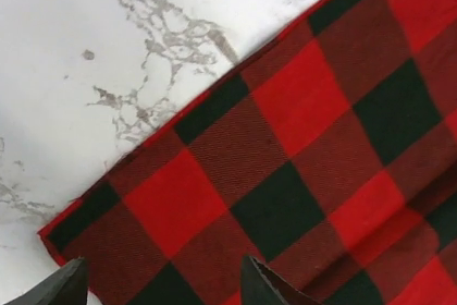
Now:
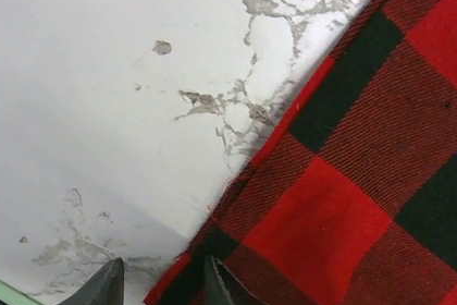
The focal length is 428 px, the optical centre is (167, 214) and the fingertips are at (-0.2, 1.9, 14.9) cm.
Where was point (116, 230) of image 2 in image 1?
[25, 177]
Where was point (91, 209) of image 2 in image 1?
[10, 156]
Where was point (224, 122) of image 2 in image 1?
[119, 115]
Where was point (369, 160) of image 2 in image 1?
[218, 162]
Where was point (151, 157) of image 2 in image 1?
[64, 127]
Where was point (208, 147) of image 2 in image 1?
[106, 130]
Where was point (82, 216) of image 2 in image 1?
[0, 160]
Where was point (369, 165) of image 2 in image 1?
[217, 165]
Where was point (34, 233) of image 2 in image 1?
out of view
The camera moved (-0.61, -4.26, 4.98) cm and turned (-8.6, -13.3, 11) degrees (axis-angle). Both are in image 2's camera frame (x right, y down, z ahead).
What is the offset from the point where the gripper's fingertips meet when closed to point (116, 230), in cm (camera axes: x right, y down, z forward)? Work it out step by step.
Match in image 1: (25, 177)
Lens distortion: small
Corrected for the turn = (25, 177) rotated by (8.6, 13.3, -11) degrees = (117, 132)
Shift in y = 132 - 230 = -98 px
Pixels from centre = 132 - 214 = -82 px
Depth = (focal length × move down - pixels from centre × move ahead) / shift = (428 × (-4.26) - (-82) × 4.98) / (-98) = (-1823.28 - (-408.36)) / (-98) = -1414.92 / (-98) = 14.4 cm
Right of the camera = (x - centre x) × depth / focal length = (116 - 167) × 14.4 / 428 = -1.7 cm
Down from the camera = (y - centre y) × depth / focal length = (230 - 214) × 14.4 / 428 = 0.5 cm
From the fingertips = (right, down, depth) - fingertips = (-1.7, 0.5, 14.4) - (-0.2, 1.9, 14.9) = (-1.5, -1.4, -0.5) cm
Between the fingers? maybe
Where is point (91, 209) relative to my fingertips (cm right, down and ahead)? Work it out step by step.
Match in image 1: (10, 156)
Lens distortion: small
Corrected for the turn = (10, 156) rotated by (8.6, 13.3, -11) degrees = (99, 115)
Shift in y = 115 - 209 = -94 px
Pixels from centre = 115 - 214 = -99 px
Depth = (focal length × move down - pixels from centre × move ahead) / shift = (428 × (-4.26) - (-99) × 4.98) / (-94) = (-1823.28 - (-493.02)) / (-94) = -1330.26 / (-94) = 14.2 cm
Right of the camera = (x - centre x) × depth / focal length = (91 - 167) × 14.2 / 428 = -2.5 cm
Down from the camera = (y - centre y) × depth / focal length = (209 - 214) × 14.2 / 428 = -0.2 cm
From the fingertips = (right, down, depth) - fingertips = (-2.5, -0.2, 14.2) - (-0.2, 1.9, 14.9) = (-2.3, -2.1, -0.7) cm
Between the fingers? no
